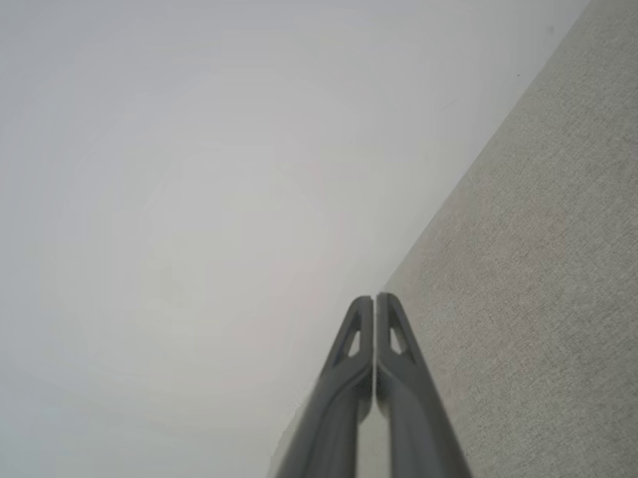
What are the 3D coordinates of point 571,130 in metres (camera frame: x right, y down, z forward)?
(0.176, -0.077, 0.244)

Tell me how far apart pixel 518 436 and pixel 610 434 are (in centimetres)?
5.0

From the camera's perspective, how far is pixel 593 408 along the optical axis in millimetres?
155

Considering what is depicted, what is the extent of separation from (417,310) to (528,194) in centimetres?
14.5

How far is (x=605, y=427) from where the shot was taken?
147 mm

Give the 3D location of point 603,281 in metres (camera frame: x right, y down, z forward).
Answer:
(0.143, 0.021, 0.172)

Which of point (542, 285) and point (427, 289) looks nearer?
point (542, 285)

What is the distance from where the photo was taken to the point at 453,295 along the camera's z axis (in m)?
0.295

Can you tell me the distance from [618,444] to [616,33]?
27.3 cm

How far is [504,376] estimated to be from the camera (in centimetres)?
21.0

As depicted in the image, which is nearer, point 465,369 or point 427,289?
point 465,369

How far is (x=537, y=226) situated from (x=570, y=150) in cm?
5.8

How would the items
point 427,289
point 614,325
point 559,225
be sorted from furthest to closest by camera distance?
1. point 427,289
2. point 559,225
3. point 614,325

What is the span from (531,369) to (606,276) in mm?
64

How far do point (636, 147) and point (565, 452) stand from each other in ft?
0.537

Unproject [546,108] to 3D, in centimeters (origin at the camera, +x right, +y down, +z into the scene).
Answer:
(18.6, -10.7, 28.8)

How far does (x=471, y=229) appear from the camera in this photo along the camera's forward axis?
314 millimetres

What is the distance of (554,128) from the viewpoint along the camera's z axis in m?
0.265

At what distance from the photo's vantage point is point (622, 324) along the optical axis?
156 millimetres

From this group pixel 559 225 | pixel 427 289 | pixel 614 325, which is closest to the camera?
pixel 614 325

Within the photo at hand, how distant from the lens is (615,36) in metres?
0.243

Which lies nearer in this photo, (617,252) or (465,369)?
(617,252)

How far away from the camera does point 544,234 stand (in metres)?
0.225
